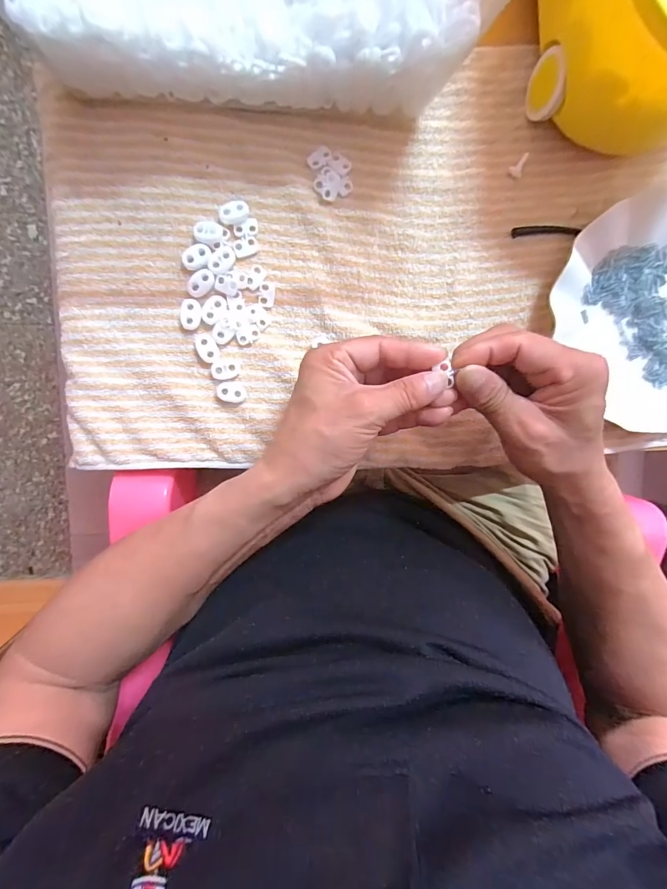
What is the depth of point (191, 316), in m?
0.29
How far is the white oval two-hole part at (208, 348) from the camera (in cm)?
29.5
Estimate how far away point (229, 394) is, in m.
0.30
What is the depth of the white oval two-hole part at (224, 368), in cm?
29.9
